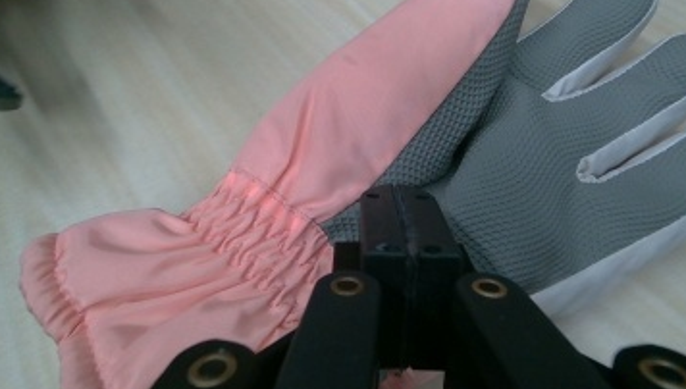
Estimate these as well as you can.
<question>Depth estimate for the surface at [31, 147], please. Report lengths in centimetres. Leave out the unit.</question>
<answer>17.2</answer>
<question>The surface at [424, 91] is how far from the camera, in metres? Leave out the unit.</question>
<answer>0.139</answer>
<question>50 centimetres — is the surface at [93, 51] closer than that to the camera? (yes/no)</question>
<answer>yes</answer>
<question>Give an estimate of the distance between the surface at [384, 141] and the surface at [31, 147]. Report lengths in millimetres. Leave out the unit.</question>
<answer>147</answer>
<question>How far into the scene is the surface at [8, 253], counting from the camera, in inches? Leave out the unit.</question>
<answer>6.1</answer>
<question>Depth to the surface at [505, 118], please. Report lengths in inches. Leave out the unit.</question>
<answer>5.0</answer>
